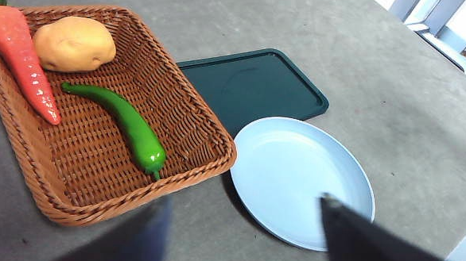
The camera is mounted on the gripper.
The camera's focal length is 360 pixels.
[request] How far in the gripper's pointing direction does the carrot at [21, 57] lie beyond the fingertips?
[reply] 26.3 cm
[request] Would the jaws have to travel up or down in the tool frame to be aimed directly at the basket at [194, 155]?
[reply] down
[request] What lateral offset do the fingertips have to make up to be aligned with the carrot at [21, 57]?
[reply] left: 23.1 cm
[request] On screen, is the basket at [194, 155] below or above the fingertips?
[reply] above
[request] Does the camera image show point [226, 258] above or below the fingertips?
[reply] below
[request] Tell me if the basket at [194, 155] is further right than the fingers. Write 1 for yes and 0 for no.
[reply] 0
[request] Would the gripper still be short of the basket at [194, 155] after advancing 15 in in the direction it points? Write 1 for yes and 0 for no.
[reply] 0
